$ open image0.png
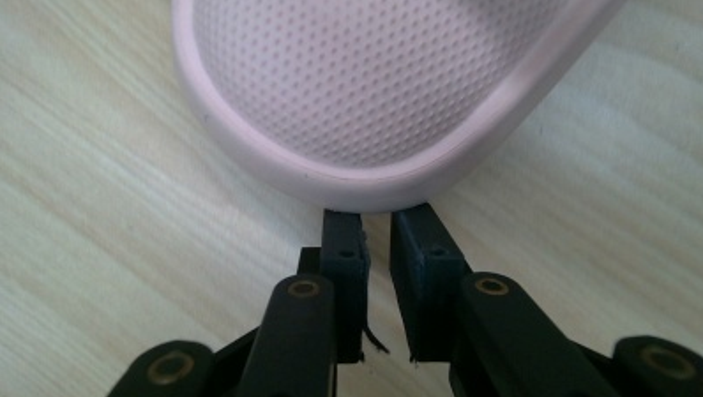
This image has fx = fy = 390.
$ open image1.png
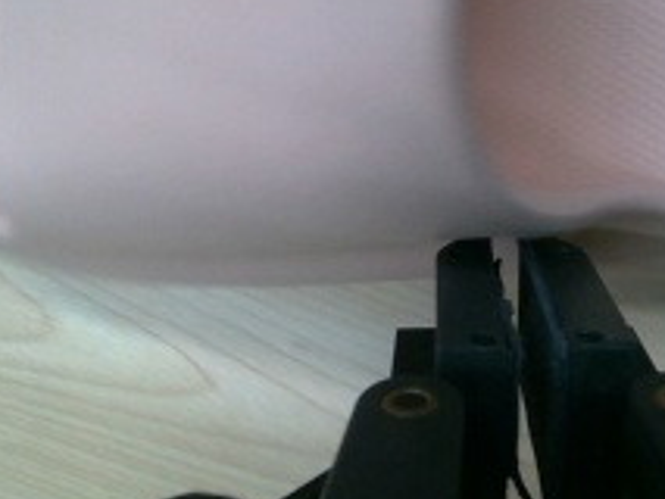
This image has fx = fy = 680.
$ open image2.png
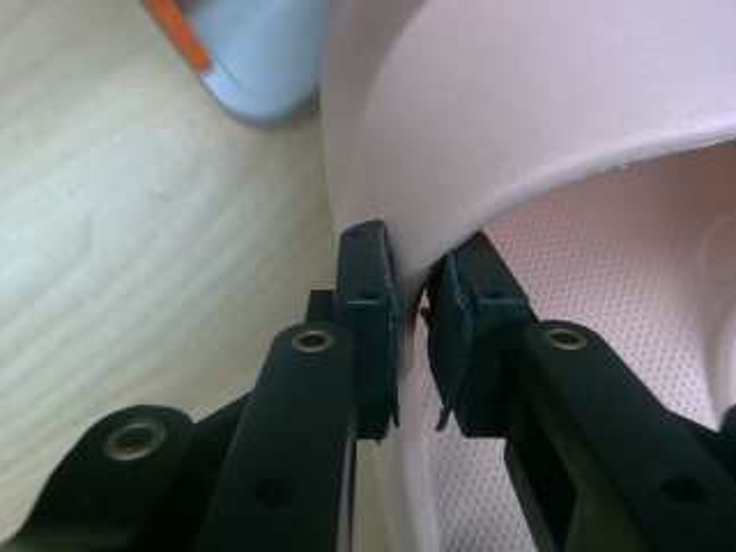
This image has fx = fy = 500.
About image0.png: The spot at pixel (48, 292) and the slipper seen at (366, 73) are 126 mm apart.
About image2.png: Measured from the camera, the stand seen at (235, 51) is 197 mm away.
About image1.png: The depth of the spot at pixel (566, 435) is 73 mm.
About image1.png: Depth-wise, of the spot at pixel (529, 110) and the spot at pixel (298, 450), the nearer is the spot at pixel (529, 110).
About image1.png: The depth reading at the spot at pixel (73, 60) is 144 mm.
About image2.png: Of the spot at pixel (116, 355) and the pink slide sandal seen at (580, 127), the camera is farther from the spot at pixel (116, 355).
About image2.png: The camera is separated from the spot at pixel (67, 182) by 198 mm.
